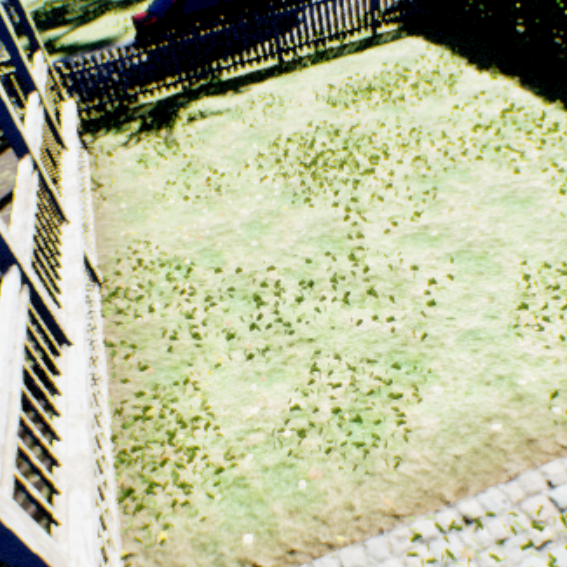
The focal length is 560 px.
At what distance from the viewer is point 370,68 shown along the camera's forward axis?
41.8 ft

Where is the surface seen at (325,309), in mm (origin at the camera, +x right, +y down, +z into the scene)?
(517, 335, 6767)

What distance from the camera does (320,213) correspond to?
8.51 meters

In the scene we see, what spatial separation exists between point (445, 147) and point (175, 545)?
24.0ft

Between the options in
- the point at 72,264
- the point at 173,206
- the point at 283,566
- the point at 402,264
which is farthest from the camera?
the point at 173,206

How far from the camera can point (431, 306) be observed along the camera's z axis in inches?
256

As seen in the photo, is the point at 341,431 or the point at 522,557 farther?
the point at 341,431

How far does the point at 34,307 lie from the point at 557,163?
7391mm

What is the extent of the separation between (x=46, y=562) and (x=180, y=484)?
6.49ft

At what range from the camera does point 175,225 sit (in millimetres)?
9061

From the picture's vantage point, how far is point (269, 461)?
528 cm

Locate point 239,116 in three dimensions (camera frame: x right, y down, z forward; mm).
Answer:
(-895, -3468, 11944)

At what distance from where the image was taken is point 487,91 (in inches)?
420

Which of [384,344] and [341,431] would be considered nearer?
[341,431]

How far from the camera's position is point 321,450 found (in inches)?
207

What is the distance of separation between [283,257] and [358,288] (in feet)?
4.35

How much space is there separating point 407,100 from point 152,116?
5.71 metres

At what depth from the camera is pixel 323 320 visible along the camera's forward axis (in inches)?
263

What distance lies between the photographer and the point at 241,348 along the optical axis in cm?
658

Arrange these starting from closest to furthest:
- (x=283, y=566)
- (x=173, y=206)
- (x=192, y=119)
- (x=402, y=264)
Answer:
(x=283, y=566), (x=402, y=264), (x=173, y=206), (x=192, y=119)

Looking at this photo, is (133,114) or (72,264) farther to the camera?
(133,114)

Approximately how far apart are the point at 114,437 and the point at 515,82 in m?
9.59

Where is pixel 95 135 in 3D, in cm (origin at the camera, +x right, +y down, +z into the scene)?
(-420, -328, 1283)
